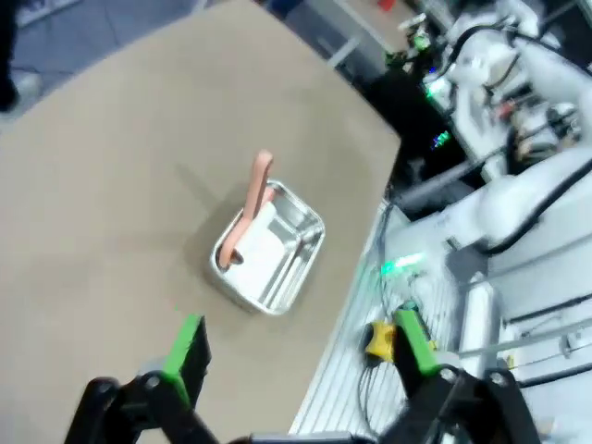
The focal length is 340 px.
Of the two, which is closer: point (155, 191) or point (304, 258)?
point (155, 191)

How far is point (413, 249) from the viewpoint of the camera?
33.78 inches

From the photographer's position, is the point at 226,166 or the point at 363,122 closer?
the point at 226,166

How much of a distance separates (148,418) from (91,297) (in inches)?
12.60

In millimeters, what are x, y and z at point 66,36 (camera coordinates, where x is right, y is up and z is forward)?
(-1210, 1007, 1267)

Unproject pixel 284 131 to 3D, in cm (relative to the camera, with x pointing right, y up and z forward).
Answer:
(-2.1, 18.6, 63.6)

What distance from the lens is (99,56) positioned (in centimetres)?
136.2

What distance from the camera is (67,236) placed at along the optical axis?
0.35 meters

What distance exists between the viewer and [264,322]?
18.43 inches

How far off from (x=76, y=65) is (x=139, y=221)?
4.794 ft

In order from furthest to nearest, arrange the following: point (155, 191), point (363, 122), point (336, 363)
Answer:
point (363, 122), point (336, 363), point (155, 191)

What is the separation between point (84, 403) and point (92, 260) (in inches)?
13.15

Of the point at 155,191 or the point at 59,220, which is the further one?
the point at 155,191

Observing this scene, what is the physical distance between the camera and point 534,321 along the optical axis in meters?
1.22

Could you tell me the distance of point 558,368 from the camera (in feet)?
3.66

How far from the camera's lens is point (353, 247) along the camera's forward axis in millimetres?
634

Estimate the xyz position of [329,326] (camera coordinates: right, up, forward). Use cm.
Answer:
(5.6, -16.2, 53.3)

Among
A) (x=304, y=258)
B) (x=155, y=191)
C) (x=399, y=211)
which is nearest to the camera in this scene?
(x=155, y=191)

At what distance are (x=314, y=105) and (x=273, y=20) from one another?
0.964ft

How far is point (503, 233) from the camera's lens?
2.104 ft

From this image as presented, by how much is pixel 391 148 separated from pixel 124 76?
67.2 centimetres

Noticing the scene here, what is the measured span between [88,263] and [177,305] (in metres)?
0.12

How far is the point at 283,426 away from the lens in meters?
0.42
